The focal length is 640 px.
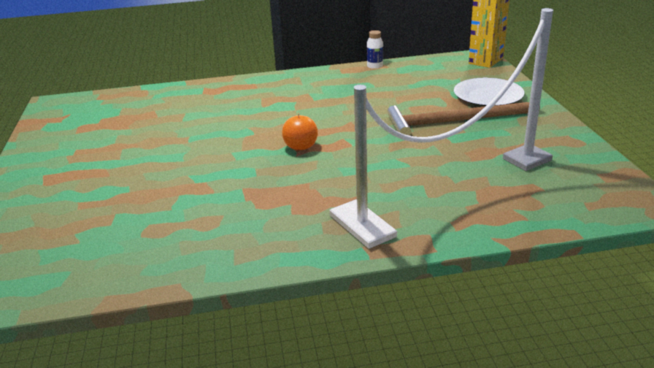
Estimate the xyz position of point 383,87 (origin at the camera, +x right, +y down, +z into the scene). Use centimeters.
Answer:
(14.2, -24.0, 160.9)

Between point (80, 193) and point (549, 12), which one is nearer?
point (549, 12)

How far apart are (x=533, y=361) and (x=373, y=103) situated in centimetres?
101.0

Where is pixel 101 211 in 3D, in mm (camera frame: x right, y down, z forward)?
(-412, 50, 1174)

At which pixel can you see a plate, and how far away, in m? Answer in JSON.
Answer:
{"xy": [487, 90], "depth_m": 1.556}

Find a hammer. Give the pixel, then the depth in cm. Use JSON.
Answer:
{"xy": [450, 115], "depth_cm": 141.1}

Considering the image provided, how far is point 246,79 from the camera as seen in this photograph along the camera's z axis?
5.561 feet

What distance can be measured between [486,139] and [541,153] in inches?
5.07

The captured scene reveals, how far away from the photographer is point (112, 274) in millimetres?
1013

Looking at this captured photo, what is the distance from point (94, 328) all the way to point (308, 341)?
3.985 ft

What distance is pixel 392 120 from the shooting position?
1.415 m

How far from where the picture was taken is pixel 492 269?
2.361 metres

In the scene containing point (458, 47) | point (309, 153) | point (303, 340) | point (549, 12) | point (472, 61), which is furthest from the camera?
point (458, 47)

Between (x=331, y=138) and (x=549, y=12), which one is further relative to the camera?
(x=331, y=138)

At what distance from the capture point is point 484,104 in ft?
4.895

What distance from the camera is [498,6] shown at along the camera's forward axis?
1.620m

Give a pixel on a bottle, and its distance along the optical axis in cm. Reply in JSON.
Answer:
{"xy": [374, 50], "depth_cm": 170.1}

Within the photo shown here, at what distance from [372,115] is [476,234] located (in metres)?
0.269

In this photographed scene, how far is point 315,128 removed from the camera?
1322mm

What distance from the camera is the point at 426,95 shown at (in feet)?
5.115
